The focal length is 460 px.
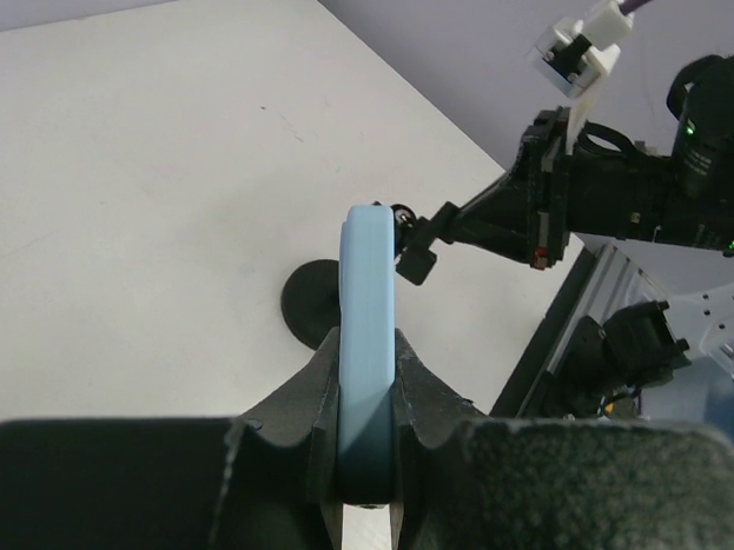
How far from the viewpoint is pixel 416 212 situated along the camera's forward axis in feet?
2.131

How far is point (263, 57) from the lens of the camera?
687 millimetres

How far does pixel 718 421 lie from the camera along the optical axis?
68.6 centimetres

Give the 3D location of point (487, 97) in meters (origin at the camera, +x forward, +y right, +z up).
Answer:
(0.796, 0.207, 0.306)

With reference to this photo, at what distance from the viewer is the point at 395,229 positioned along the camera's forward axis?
0.371m

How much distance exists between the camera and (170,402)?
399mm

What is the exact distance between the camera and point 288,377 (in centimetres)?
45.4

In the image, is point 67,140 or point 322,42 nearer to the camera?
point 67,140

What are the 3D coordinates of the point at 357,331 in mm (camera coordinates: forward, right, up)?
(103, -2, -13)

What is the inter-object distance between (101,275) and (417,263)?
29.8 cm

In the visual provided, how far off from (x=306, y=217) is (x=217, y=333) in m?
0.188

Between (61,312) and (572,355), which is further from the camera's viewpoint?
(572,355)

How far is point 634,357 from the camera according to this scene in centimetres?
50.1

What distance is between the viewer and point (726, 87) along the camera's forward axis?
0.224 metres

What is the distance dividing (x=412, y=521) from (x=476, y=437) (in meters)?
0.036

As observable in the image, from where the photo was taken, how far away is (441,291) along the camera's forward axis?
592mm

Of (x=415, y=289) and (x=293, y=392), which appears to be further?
(x=415, y=289)

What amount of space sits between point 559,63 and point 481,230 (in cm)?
13.4

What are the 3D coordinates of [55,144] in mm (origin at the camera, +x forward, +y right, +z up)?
(481, -323, 136)

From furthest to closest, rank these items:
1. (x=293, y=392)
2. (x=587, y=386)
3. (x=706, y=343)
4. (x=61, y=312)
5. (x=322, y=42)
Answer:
(x=322, y=42) > (x=587, y=386) > (x=706, y=343) > (x=61, y=312) > (x=293, y=392)

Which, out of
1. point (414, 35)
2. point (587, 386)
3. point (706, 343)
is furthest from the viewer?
point (414, 35)

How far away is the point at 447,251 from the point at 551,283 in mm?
185

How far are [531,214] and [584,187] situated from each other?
0.038 meters
